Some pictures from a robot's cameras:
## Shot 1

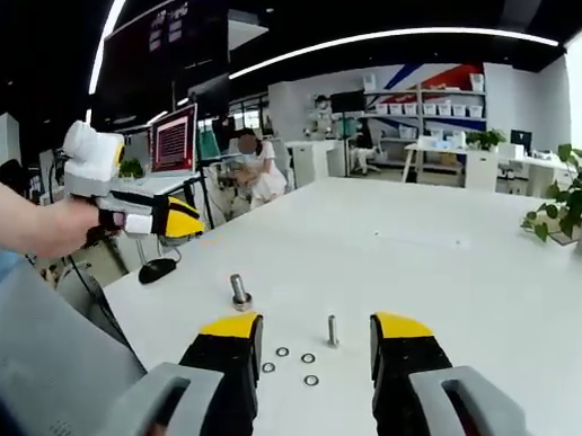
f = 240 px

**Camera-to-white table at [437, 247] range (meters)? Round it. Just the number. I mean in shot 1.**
0.5

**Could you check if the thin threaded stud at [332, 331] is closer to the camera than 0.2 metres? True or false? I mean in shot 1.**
false

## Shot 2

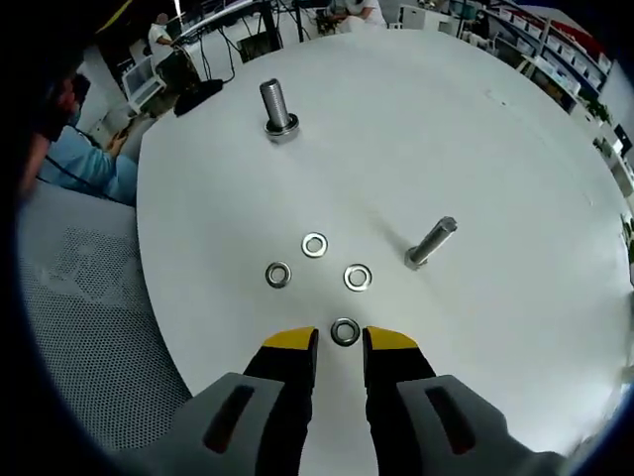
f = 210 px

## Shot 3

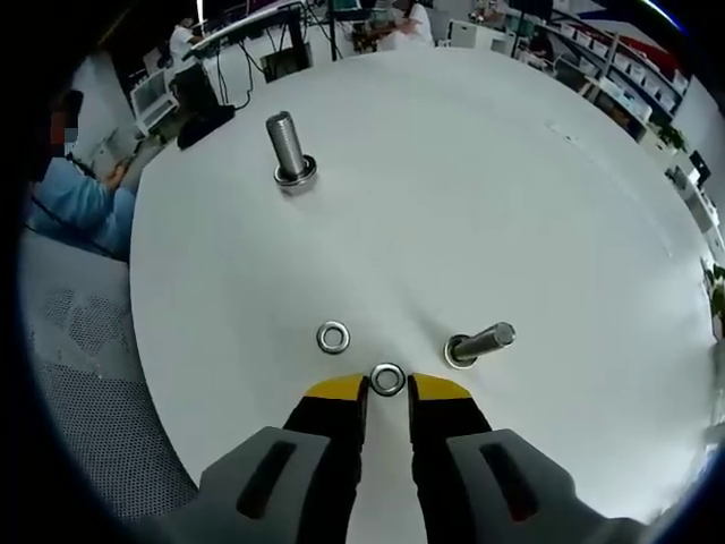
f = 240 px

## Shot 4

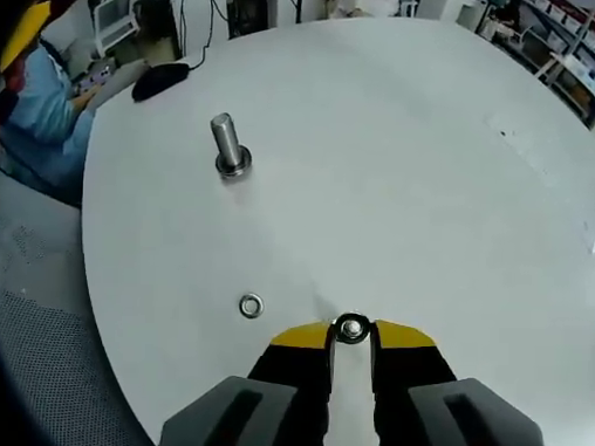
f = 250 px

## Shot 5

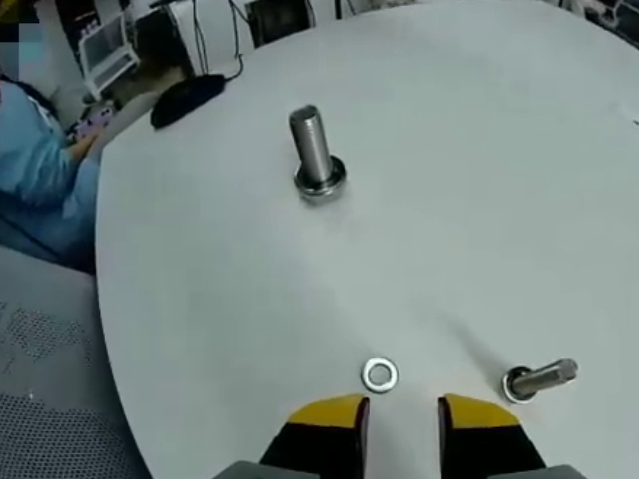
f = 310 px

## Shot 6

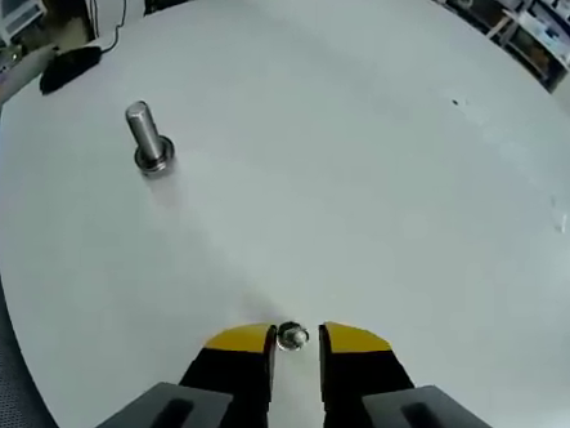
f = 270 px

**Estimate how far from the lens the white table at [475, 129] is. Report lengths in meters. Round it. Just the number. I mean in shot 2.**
0.2

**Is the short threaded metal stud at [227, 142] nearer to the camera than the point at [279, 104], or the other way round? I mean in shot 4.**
short threaded metal stud at [227, 142]

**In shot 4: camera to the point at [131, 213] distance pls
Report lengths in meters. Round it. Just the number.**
0.2

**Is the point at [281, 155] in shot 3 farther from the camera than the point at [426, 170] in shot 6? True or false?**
false

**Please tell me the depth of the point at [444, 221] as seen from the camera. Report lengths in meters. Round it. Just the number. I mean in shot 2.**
0.1

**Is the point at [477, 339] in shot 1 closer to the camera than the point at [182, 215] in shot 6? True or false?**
false

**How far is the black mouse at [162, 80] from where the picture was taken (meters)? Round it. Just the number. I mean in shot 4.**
0.3

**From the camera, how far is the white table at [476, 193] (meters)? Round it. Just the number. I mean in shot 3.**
0.2

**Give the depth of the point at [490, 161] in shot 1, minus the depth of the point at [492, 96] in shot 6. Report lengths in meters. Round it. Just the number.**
1.8

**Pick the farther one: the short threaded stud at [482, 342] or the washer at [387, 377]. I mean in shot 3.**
washer

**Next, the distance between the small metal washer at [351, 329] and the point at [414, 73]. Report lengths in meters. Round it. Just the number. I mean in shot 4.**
0.4

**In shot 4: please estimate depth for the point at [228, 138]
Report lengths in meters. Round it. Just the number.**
0.2

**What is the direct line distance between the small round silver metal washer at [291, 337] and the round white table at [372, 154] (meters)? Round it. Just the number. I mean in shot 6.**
0.2

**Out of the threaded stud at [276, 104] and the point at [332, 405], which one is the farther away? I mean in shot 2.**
threaded stud at [276, 104]

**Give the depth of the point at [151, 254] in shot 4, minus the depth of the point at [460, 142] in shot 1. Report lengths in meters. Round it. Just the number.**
-2.4

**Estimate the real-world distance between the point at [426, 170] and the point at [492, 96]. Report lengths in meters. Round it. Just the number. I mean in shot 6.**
0.3

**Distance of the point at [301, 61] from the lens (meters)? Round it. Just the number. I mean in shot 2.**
0.3

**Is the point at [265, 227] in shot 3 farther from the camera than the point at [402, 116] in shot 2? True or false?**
false

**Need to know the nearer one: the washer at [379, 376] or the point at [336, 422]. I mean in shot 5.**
point at [336, 422]

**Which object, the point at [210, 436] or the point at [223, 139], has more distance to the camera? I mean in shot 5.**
point at [223, 139]

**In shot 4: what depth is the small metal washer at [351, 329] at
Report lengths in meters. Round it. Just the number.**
0.1

